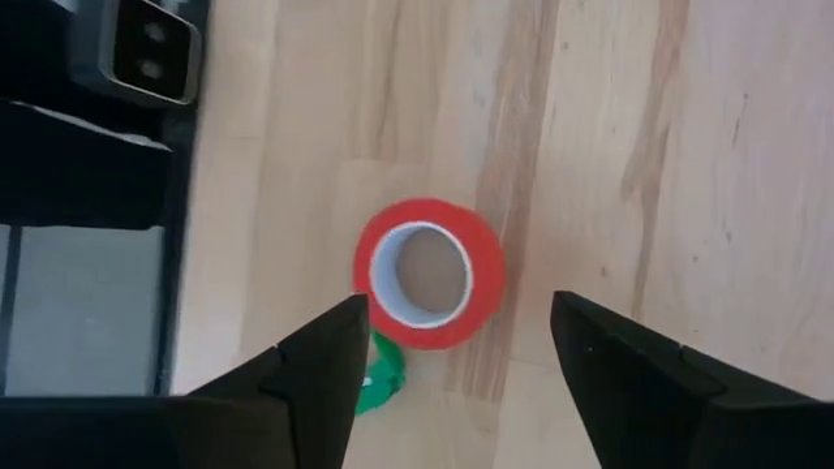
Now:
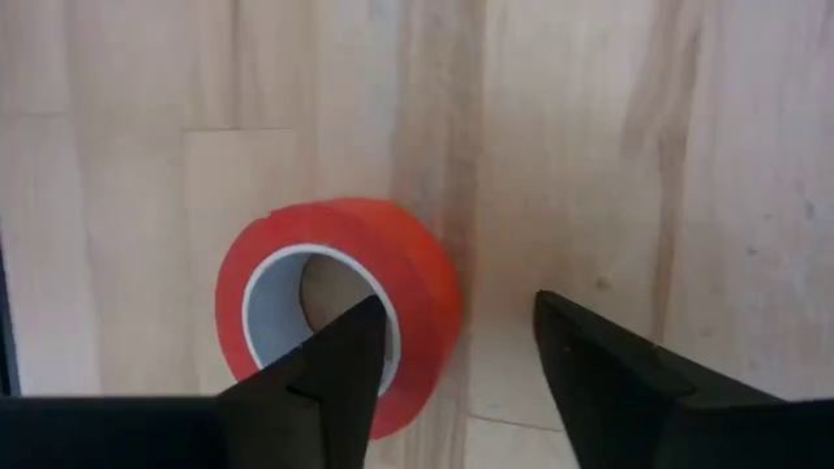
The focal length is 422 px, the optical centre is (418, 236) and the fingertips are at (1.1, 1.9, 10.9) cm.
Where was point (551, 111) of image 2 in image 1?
[579, 167]
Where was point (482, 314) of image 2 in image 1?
[525, 291]
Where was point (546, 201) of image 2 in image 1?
[572, 221]
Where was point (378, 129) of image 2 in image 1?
[472, 169]
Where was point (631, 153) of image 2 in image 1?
[625, 198]
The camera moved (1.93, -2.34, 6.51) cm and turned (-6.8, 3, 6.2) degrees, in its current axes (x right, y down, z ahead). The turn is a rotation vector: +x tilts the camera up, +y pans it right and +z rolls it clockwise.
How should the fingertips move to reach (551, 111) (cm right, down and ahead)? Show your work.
Same point in image 1: (579, 167)
Lens distortion: small
Without the rotation = (579, 167) rotated by (6.8, -3, -6.2) degrees = (547, 100)
Disparity in y = 100 - 111 = -11 px
Pixels from centre = 100 - 236 = -136 px
Depth = (focal length * move down - pixels from centre * move ahead) / disparity = (422 * (-2.34) - (-136) * 6.51) / (-11) = (-987.48 - (-885.36)) / (-11) = -102.12 / (-11) = 9.3 cm
Right of the camera = (x - centre x) * depth / focal length = (551 - 418) * 9.3 / 422 = 2.9 cm
Down from the camera = (y - centre y) * depth / focal length = (111 - 236) * 9.3 / 422 = -2.8 cm
Offset = (right, down, depth) - fingertips = (2.9, -2.8, 9.3) - (1.1, 1.9, 10.9) = (1.8, -4.7, -1.6) cm
If I closed now, would that point be between the fingertips? no
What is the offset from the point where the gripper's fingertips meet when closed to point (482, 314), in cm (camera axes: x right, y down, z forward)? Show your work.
Same point in image 1: (525, 291)
Lens distortion: small
Without the rotation = (525, 291) rotated by (6.8, -3, -6.2) degrees = (504, 230)
Disparity in y = 230 - 314 = -84 px
Pixels from centre = 230 - 236 = -6 px
Depth = (focal length * move down - pixels from centre * move ahead) / disparity = (422 * (-2.34) - (-6) * 6.51) / (-84) = (-987.48 - (-39.06)) / (-84) = -948.42 / (-84) = 11.3 cm
Right of the camera = (x - centre x) * depth / focal length = (482 - 418) * 11.3 / 422 = 1.7 cm
Down from the camera = (y - centre y) * depth / focal length = (314 - 236) * 11.3 / 422 = 2.1 cm
Offset = (right, down, depth) - fingertips = (1.7, 2.1, 11.3) - (1.1, 1.9, 10.9) = (0.6, 0.2, 0.4) cm
If I closed now, would that point be between the fingertips? yes
